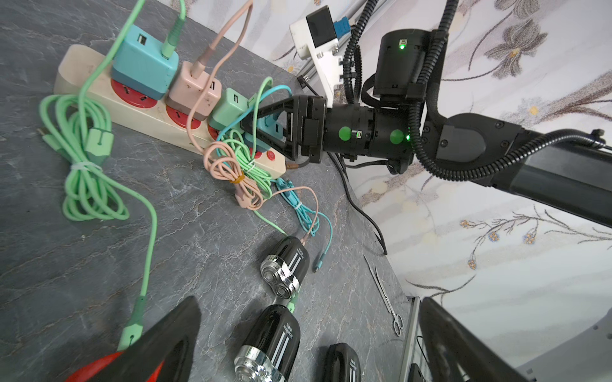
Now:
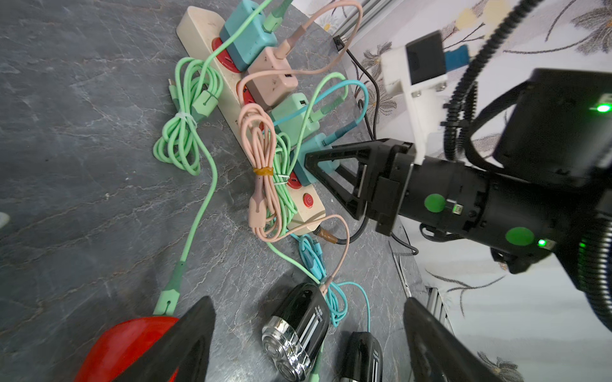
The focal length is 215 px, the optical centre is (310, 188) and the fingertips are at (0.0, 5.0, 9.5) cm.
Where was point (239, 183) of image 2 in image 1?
[209, 215]
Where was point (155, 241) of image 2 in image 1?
[128, 274]
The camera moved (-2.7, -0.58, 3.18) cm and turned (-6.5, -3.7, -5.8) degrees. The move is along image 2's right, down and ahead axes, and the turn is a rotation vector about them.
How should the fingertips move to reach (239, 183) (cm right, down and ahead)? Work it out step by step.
In image 1: (209, 215)
Lens distortion: small
Corrected for the turn = (209, 215) rotated by (6.5, 3.7, 5.8) degrees = (225, 181)
Shift in x = 225 - 239 = -14 px
Pixels from centre = 225 - 310 = -85 px
Depth = (focal length * move right - pixels from centre * move ahead) / shift = (215 * (-2.7) - (-85) * 3.18) / (-14) = (-580.5 - (-270.3)) / (-14) = -310.2 / (-14) = 22.2 cm
Right of the camera = (x - centre x) * depth / focal length = (239 - 310) * 22.2 / 215 = -7.3 cm
Down from the camera = (y - centre y) * depth / focal length = (183 - 188) * 22.2 / 215 = -0.5 cm
From the fingertips = (right, down, depth) - fingertips = (-7.3, -0.5, 22.2) - (0.0, 5.0, 9.5) = (-7.3, -5.5, 12.7) cm
Would closing now pinch that exact spot? no
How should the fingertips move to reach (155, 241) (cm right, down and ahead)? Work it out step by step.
In image 1: (128, 274)
Lens distortion: small, but non-square pixels can throw off triangulation
Depth: about 15.3 cm
Right of the camera: about -11.2 cm
Down from the camera: about 3.6 cm
From the fingertips = (right, down, depth) - fingertips = (-11.2, 3.6, 15.3) - (0.0, 5.0, 9.5) = (-11.2, -1.4, 5.8) cm
Would closing now pinch that exact spot? no
